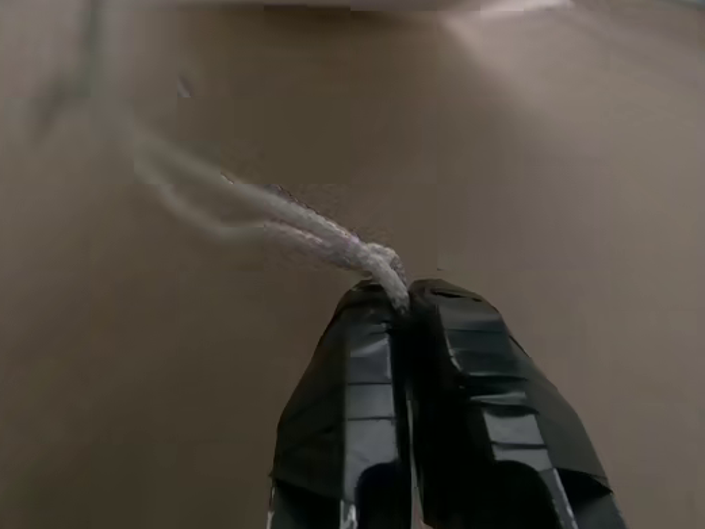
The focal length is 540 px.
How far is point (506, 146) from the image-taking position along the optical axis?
0.609 ft

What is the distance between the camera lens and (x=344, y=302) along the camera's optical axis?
8.9 centimetres

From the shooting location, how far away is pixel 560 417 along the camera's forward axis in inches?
2.51

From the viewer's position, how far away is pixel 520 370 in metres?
0.067

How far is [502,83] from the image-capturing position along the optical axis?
8.19 inches

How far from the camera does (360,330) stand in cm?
7.3

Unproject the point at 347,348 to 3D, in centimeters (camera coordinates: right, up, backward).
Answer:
(-0.1, -1.1, -6.9)

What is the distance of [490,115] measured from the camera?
0.195 meters

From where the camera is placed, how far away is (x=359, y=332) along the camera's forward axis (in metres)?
0.072

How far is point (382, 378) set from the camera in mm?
65

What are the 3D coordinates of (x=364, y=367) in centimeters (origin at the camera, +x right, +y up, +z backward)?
(0.1, -1.3, -6.6)

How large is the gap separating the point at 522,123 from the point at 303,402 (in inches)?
6.32

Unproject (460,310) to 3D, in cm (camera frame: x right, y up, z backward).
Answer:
(1.5, -0.6, -7.6)
